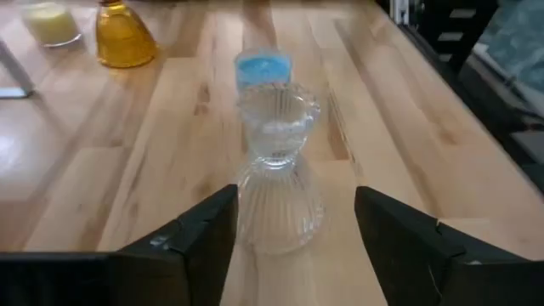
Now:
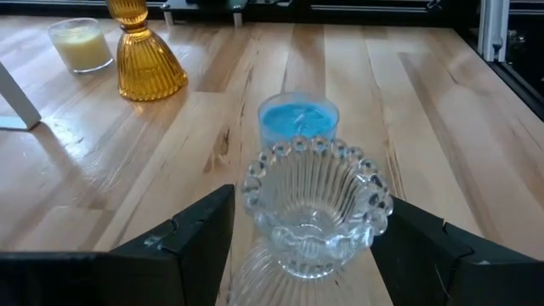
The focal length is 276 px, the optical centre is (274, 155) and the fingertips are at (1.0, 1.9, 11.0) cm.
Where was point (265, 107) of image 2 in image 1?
[238, 58]
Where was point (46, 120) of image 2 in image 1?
[38, 88]
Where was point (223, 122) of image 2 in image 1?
[201, 80]
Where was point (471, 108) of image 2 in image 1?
[386, 59]
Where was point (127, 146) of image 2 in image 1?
[125, 103]
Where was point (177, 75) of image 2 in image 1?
[151, 44]
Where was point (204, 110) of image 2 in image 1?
[181, 71]
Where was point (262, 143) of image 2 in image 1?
[240, 86]
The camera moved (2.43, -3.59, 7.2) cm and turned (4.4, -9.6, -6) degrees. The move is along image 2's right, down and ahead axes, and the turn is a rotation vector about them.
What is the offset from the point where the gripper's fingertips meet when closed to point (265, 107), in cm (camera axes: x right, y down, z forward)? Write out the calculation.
Same point in image 1: (238, 58)
Lens distortion: small
Without the rotation = (238, 58) rotated by (-4.4, 9.6, 6) degrees = (294, 81)
Parallax in x = 294 - 265 = 29 px
Pixels from centre = 294 - 274 = 20 px
Depth = (focal length * move right - pixels from centre * move ahead) / parallax = (276 * 2.43 - 20 * 7.2) / 29 = (670.68 - 144) / 29 = 526.68 / 29 = 18.2 cm
Right of the camera = (x - centre x) * depth / focal length = (265 - 274) * 18.2 / 276 = -0.6 cm
Down from the camera = (y - centre y) * depth / focal length = (107 - 155) * 18.2 / 276 = -3.2 cm
From the fingertips = (right, down, depth) - fingertips = (-0.6, -3.2, 18.2) - (1.0, 1.9, 11.0) = (-1.6, -5.1, 7.2) cm
Is that point where the fingertips would close? no
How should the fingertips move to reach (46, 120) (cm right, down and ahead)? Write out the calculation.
Same point in image 1: (38, 88)
Lens distortion: small
Without the rotation = (38, 88) rotated by (-4.4, 9.6, 6) degrees = (117, 97)
Parallax in x = 117 - 46 = 71 px
Pixels from centre = 117 - 274 = -157 px
Depth = (focal length * move right - pixels from centre * move ahead) / parallax = (276 * 2.43 - (-157) * 7.2) / 71 = (670.68 - (-1130.4)) / 71 = 1801.08 / 71 = 25.4 cm
Right of the camera: about -21.3 cm
Down from the camera: about -3.3 cm
From the fingertips = (right, down, depth) - fingertips = (-21.3, -3.3, 25.4) - (1.0, 1.9, 11.0) = (-22.3, -5.2, 14.4) cm
Is that point where the fingertips would close? no
